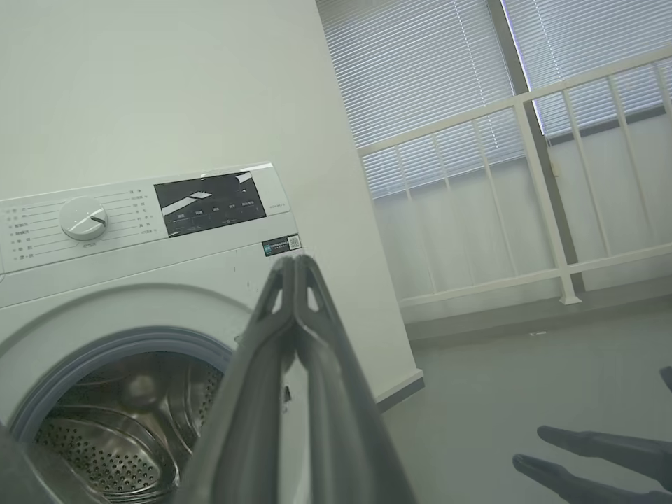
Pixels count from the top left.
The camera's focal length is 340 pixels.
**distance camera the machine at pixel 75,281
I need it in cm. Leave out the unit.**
41.0

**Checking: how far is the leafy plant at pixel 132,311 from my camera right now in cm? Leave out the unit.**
No leafy plant visible

